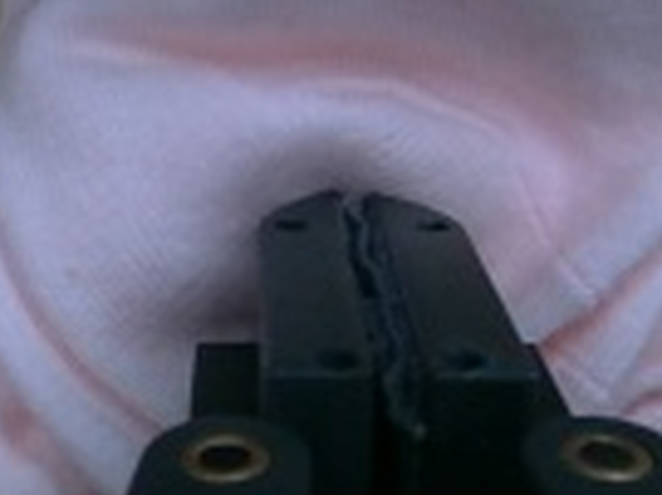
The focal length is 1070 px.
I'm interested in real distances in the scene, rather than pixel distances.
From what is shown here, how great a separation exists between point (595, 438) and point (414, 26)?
3.8 centimetres

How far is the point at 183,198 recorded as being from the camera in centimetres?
8.8

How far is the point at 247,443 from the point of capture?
6.5 cm

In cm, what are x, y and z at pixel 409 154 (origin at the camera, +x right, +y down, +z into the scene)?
(0.7, -0.8, 9.2)

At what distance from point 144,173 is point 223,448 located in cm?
3.0

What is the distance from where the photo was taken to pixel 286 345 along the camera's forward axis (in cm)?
7.0

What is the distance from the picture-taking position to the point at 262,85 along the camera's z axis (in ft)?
0.294

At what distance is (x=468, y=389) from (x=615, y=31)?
0.120 feet

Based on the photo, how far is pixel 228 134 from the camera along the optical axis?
8.9 centimetres

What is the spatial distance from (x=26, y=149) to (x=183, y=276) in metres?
0.017

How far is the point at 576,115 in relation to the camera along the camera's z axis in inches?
3.64

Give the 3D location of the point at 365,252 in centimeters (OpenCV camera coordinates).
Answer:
(0.3, 0.0, 8.8)

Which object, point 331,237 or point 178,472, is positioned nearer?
point 178,472

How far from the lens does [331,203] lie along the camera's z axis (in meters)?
0.091

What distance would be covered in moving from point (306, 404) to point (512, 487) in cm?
1.4

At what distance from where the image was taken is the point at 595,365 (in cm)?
10.1

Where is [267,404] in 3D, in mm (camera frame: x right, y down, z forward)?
(-4, 10, 68)

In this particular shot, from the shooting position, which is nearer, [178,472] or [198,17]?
[178,472]

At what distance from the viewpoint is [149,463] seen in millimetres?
63
